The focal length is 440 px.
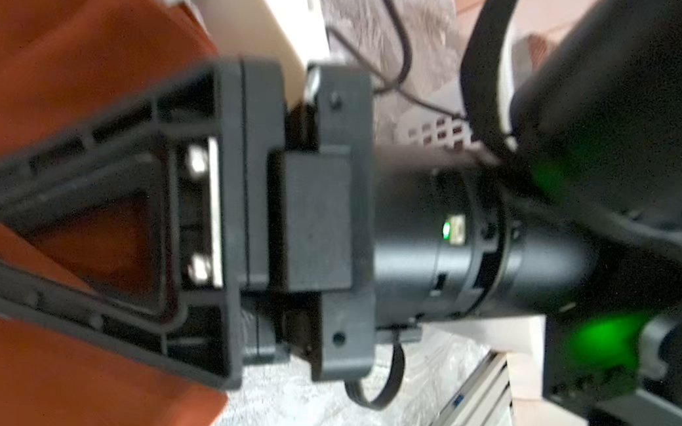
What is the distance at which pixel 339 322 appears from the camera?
0.308ft

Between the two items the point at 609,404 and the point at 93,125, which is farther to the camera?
the point at 609,404

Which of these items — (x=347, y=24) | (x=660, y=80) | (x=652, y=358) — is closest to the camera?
(x=660, y=80)

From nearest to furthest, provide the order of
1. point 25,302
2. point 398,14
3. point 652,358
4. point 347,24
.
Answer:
point 25,302 → point 652,358 → point 347,24 → point 398,14

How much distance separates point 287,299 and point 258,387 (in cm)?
16.0

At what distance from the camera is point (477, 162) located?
0.137m

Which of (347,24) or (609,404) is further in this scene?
(347,24)

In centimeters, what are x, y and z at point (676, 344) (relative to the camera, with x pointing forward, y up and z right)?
(12.6, -3.1, 7.9)

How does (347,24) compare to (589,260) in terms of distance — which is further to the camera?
(347,24)

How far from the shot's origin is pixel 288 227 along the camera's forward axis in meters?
0.089

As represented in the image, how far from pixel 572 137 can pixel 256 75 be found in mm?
75

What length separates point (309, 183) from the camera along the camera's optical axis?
3.64 inches

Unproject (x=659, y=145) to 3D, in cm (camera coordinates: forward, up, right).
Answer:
(11.1, 1.1, 6.2)

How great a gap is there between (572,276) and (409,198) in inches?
1.98

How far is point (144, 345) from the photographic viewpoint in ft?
0.279

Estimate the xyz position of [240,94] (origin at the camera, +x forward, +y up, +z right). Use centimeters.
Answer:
(9.0, 2.2, -2.1)

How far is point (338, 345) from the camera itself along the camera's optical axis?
9.4 cm

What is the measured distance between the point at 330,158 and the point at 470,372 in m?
0.531

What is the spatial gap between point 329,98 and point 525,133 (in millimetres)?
56

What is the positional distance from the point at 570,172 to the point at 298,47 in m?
0.070

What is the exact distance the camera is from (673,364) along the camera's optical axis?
12.9cm

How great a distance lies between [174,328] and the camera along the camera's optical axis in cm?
8.5

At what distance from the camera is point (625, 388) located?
5.25 inches
